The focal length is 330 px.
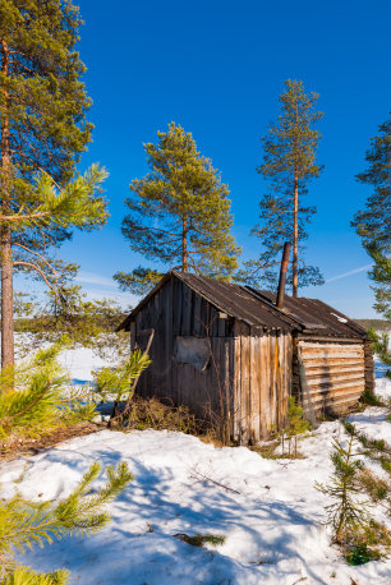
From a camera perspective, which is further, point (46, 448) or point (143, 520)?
point (46, 448)

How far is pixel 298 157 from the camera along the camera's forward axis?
18634 mm

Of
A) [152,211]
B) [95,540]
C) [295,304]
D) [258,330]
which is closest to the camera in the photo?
[95,540]

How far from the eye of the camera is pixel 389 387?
14.4 m

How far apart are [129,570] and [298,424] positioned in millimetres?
4500

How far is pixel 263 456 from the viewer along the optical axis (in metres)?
6.64

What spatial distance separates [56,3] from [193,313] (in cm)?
980

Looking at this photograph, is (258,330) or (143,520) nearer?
(143,520)

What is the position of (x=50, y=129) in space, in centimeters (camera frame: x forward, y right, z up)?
(1008, -394, 439)

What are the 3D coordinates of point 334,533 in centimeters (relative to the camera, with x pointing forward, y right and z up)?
(352, 166, -288)

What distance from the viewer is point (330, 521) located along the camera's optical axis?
139 inches

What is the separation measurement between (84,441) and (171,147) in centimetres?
1466

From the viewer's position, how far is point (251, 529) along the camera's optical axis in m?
3.46

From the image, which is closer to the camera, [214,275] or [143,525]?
[143,525]

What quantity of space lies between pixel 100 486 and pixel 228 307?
493 cm

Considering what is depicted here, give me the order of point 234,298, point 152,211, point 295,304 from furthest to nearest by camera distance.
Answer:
1. point 152,211
2. point 295,304
3. point 234,298

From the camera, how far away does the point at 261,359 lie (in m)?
8.33

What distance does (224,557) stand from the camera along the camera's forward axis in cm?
288

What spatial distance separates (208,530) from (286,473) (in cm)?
261

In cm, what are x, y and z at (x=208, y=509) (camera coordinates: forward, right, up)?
(408, 18, -289)

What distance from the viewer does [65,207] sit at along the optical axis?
1.78m

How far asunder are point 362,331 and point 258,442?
832cm

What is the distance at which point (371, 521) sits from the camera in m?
3.18
